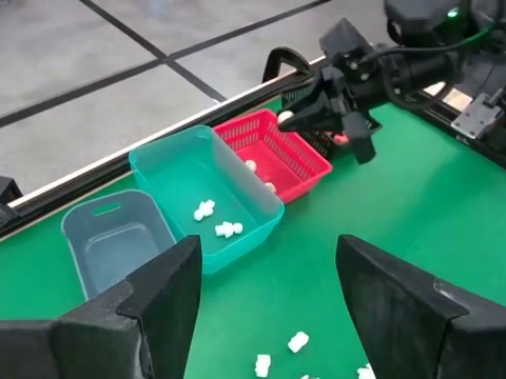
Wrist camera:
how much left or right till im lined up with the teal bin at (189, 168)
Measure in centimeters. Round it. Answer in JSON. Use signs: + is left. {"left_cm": 9}
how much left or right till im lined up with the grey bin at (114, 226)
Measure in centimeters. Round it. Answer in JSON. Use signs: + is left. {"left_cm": 17}
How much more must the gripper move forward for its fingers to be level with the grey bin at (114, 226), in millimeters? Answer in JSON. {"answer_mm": 292}
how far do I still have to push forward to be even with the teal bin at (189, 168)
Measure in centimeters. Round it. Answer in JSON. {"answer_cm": 40}
